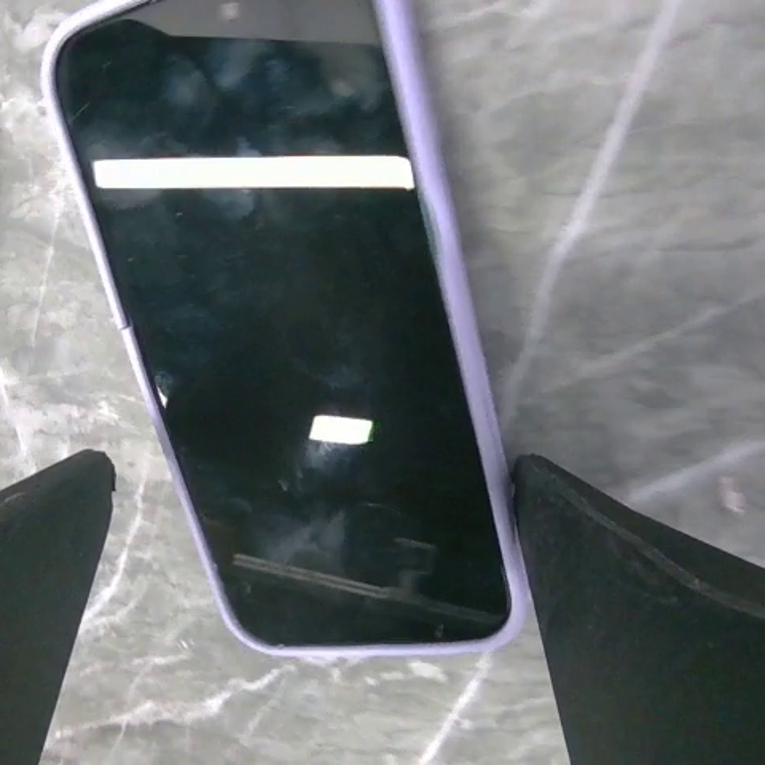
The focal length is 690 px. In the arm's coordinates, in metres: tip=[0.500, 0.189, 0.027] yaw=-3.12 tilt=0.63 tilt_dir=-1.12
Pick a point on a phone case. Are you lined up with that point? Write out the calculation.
Phone case: at (418, 115)
Spot straight below the gripper: (319, 451)
Gap right in the picture: about 0.020 m
Gap up in the picture: about 0.072 m
Picture right, in the arm's axes = (cos(yaw), sin(yaw)) = (cos(-3.12), sin(-3.12)) = (-1.000, -0.022)
Picture up, in the arm's axes = (-sin(yaw), cos(yaw)) = (0.022, -1.000)
Move = gap right * picture right + gap up * picture up = 0.020 * (-1.000, -0.022) + 0.072 * (0.022, -1.000) = (-0.018, -0.072) m
Goal = tip + move = (0.500, 0.189) + (-0.018, -0.072) = (0.482, 0.117) m
Distance to move = sqrt((-0.018)^2 + (-0.072)^2) = 0.074 m
Lined up (within 0.02 m)? 0.074 >= 0.02, so no
